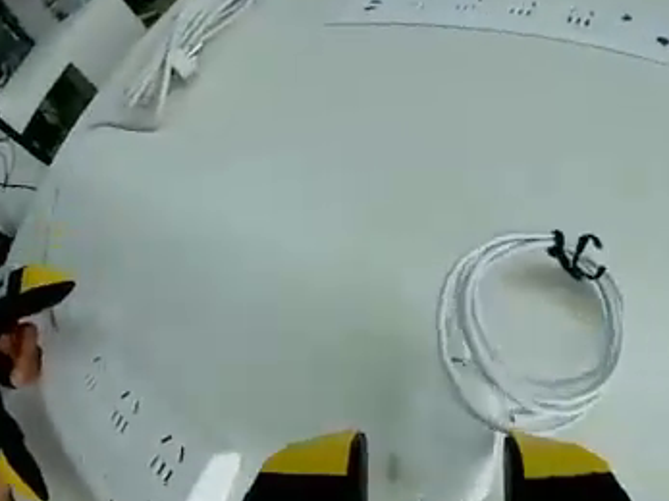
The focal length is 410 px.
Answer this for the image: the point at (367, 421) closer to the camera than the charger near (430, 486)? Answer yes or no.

no

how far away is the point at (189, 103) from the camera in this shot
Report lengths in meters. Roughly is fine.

approx. 0.35 meters

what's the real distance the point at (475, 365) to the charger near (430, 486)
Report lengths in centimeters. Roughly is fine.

approx. 5 centimeters

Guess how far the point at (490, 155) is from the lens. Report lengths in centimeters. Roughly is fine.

approx. 19 centimeters

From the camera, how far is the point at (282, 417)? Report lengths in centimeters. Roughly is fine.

approx. 18 centimeters

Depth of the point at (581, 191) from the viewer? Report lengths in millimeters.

approx. 161 millimeters

